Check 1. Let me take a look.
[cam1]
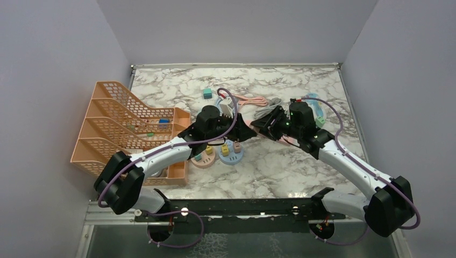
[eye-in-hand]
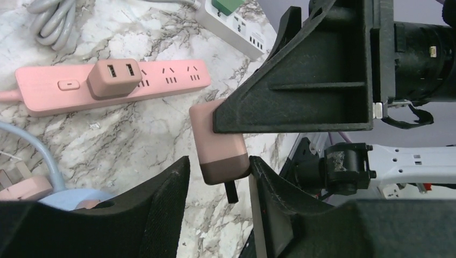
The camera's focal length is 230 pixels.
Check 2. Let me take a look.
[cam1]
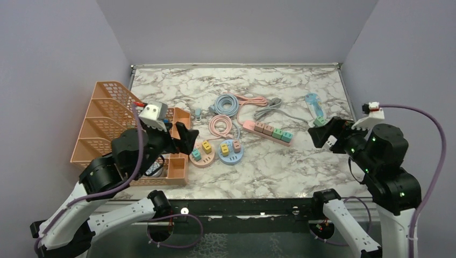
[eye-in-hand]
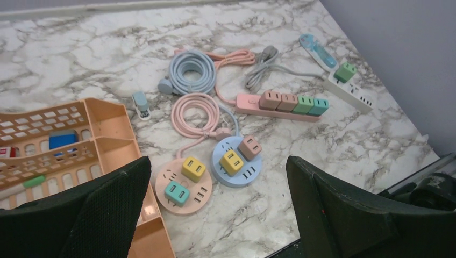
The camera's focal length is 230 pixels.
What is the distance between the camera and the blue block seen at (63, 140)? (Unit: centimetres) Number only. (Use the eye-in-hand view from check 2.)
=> 43.0
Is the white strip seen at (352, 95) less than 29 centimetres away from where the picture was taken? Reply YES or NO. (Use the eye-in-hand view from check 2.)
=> NO.
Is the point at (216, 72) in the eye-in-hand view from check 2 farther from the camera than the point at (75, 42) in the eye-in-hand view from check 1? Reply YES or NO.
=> YES.
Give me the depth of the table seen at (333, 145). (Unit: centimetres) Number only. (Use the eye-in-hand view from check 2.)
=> 60.5
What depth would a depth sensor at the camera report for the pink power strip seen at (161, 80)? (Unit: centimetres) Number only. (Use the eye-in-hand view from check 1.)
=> 30.7
